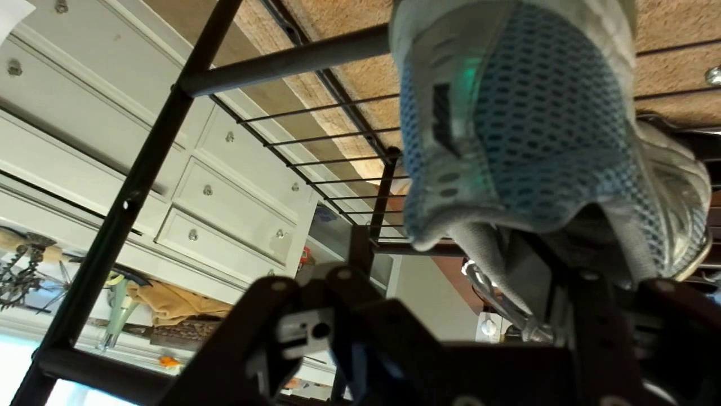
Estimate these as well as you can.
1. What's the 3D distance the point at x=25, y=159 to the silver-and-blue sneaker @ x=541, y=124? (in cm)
Approx. 144.2 cm.
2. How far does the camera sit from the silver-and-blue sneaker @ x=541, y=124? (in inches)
Approx. 4.8 in.
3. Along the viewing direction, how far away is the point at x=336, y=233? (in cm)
Approx. 244.9 cm.
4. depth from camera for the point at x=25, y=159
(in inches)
Approx. 45.6 in.
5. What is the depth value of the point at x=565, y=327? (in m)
Approx. 0.105 m.
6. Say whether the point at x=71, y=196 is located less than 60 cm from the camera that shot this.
No.
